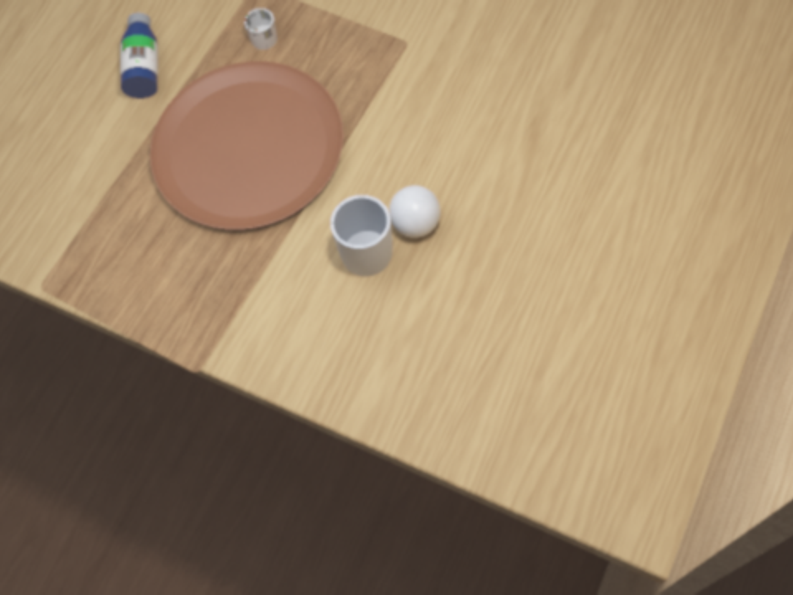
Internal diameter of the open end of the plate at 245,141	9.1 in
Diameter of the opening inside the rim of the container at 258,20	1.3 in
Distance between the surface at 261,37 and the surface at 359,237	11.8 in
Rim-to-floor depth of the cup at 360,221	2.9 in
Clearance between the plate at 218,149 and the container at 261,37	1.1 in
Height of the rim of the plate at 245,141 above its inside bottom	0.5 in
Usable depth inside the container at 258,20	1.1 in
